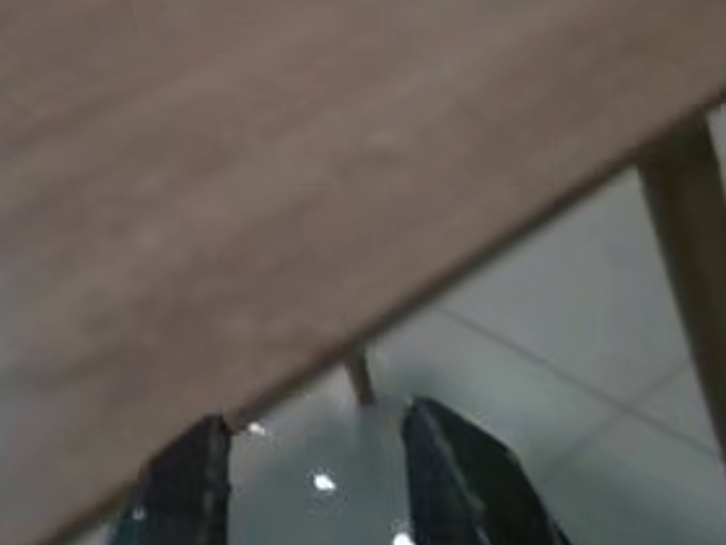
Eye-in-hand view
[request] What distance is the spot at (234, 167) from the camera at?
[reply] 415 mm
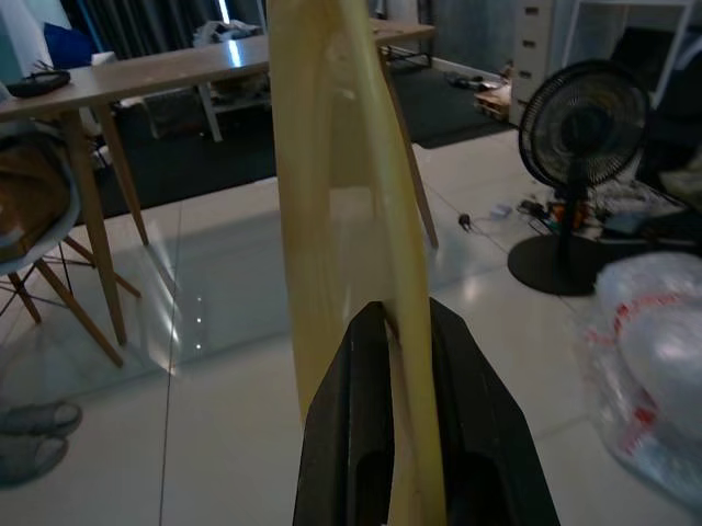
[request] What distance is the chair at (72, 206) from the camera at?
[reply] 1132 mm
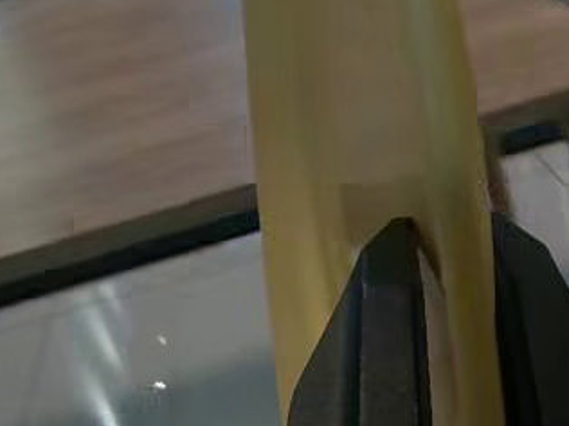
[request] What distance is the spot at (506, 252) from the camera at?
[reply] 80 mm
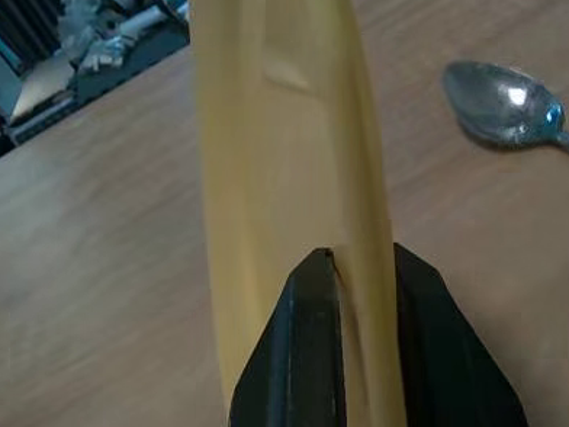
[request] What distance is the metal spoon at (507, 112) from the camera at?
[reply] 223 mm
